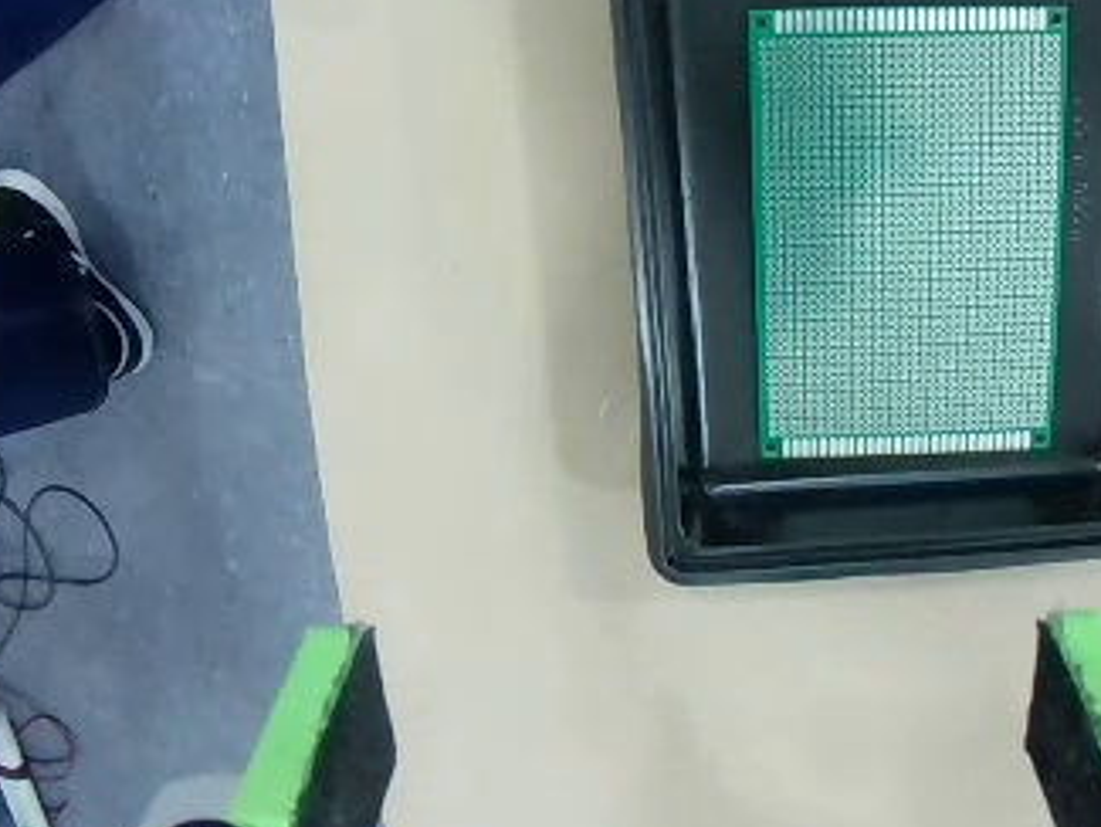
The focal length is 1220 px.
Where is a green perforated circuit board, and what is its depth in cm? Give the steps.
Position in the image: (906, 120)
Edges: (909, 8), (909, 452)
Size in pixels = 452 - 8 = 444 px
Physical size ≈ 11.8 cm
Distance from the camera = focal length × physical size / size in pixels = 1220 × 11.8 / 444 = 32.4 cm
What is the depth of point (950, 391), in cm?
32.2
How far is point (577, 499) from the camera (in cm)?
33.7
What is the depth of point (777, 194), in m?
0.308
